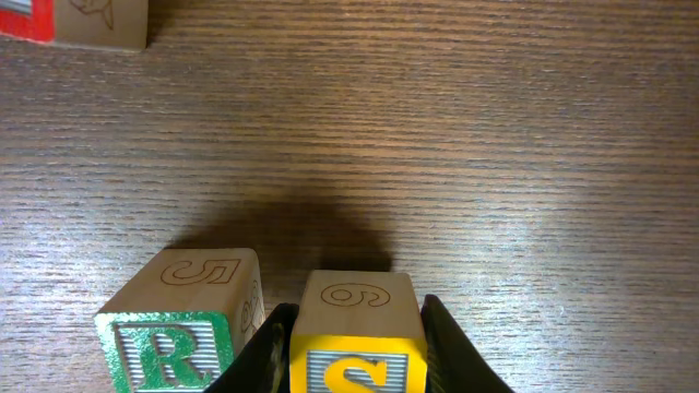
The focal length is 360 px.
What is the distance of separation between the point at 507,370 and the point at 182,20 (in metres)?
0.148

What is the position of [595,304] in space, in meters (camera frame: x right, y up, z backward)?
(0.081, -0.035, -0.116)

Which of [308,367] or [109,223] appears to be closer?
[308,367]

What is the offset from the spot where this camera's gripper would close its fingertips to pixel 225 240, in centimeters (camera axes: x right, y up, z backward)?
(-3.6, 2.1, -1.1)

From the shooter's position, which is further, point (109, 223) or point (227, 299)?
point (109, 223)

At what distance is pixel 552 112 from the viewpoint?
0.095 m

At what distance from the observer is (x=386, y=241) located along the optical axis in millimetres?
107

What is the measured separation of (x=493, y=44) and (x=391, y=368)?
8.3 cm

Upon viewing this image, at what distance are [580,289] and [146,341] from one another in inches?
4.95

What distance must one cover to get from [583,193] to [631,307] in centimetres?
4.7

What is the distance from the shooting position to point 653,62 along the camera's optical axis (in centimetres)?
9.1

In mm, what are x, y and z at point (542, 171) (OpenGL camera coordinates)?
(55, 7, -101)

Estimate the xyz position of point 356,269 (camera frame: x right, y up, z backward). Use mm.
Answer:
(2, -22, -110)

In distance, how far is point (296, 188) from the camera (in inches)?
3.98

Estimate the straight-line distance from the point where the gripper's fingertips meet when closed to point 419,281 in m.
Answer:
0.029

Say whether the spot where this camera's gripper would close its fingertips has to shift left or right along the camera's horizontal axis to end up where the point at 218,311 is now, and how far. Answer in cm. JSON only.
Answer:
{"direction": "left", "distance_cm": 2.8}

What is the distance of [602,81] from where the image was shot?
0.093 m

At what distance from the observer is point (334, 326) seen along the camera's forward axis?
8.2cm

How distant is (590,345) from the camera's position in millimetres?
122

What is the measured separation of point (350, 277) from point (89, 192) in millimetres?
79

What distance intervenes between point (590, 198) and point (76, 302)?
0.532ft

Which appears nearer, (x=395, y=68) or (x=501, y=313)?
(x=395, y=68)

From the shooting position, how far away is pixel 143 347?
0.265 ft

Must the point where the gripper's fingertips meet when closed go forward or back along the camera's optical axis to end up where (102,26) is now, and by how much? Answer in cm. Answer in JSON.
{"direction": "back", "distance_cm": 2.5}

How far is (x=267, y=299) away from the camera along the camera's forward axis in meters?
0.113
